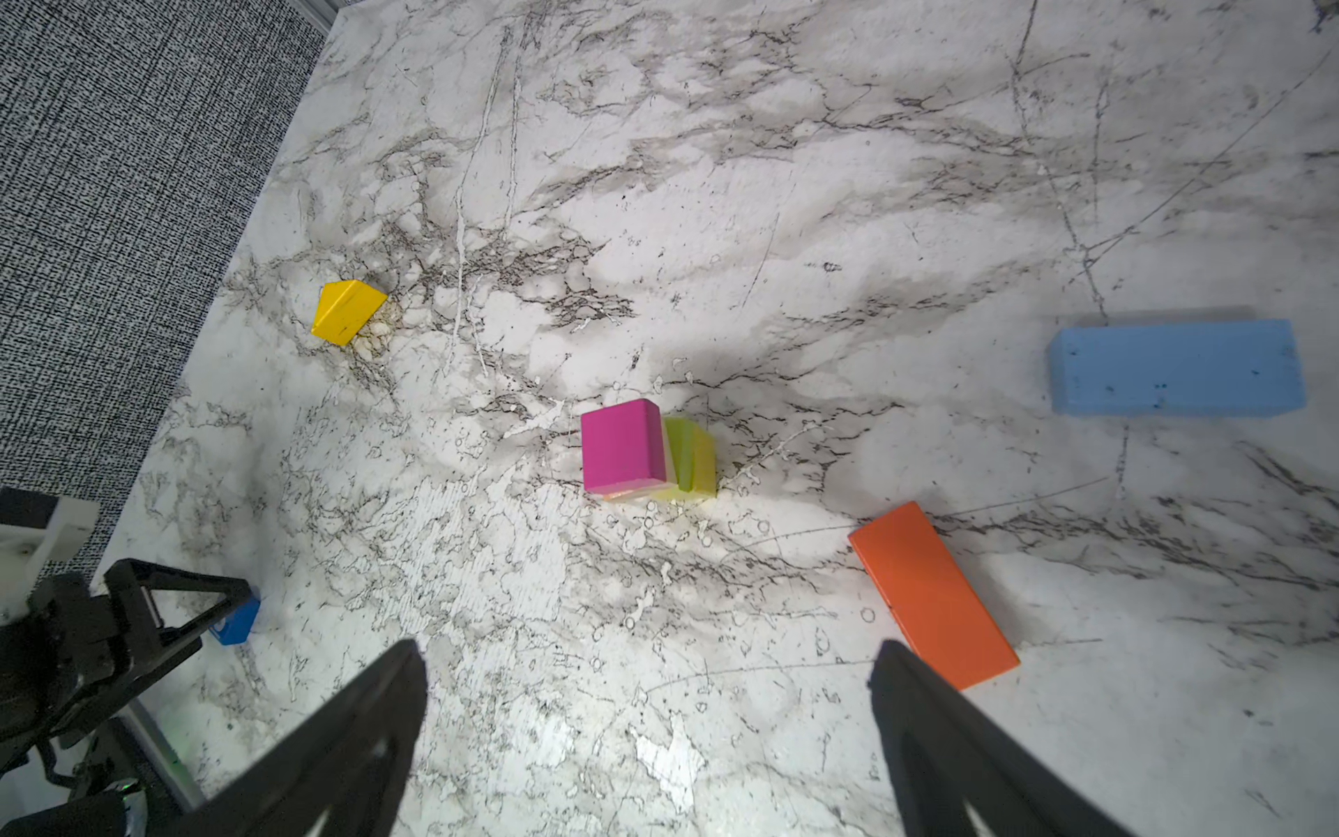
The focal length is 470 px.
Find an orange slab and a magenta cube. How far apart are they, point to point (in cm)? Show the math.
Orange slab: at (946, 623), depth ~ 17.2 cm
Magenta cube: at (625, 457), depth ~ 17.7 cm
Gap across the image ~ 13.2 cm
Depth gap = 17.7 - 17.2 = 0.5 cm
Total distance = sqrt(gap across the image**2 + depth gap**2) = sqrt(13.2**2 + 0.5**2) = 13.2 cm
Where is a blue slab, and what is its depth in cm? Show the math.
Position in the image: (1188, 367)
Edges: (1175, 324), (1178, 415)
Size in the image = sqrt((1178 - 1175)**2 + (415 - 324)**2) = 91 px
Physical size ~ 3.0 cm
Distance = focal length * physical size / size in the image = 470 * 3.0 / 91 = 15.5 cm
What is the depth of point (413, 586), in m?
0.303
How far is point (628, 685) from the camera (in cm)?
23.0
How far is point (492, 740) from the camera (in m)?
0.253
